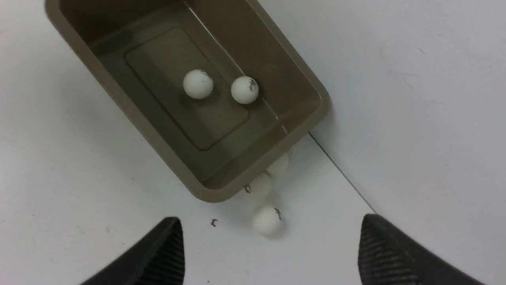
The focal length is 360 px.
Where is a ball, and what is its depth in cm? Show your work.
Location: (197, 81)
Endpoints: (186, 73), (208, 95)
Size in pixels = √((208 − 186)² + (95 − 73)²) = 31 px
Real size ≈ 3.9 cm
Depth = focal length × real size ÷ size in pixels = 360 × 3.9 ÷ 31 = 45.3 cm
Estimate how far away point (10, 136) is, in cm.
41.1
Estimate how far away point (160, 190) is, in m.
0.454
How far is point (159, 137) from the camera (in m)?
0.380
